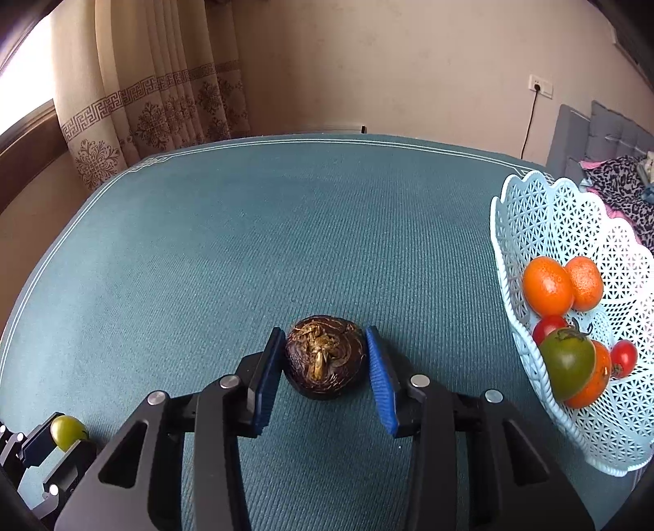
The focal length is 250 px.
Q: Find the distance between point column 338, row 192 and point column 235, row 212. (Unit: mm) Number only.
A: 95
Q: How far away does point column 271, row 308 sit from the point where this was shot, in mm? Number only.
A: 147
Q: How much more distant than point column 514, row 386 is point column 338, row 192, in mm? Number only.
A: 124
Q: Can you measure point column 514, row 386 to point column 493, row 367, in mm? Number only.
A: 19
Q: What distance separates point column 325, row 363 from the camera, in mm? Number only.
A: 100
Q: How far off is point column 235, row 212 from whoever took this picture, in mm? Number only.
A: 213
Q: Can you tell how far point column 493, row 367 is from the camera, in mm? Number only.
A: 109
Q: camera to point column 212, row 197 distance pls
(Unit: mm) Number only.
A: 233
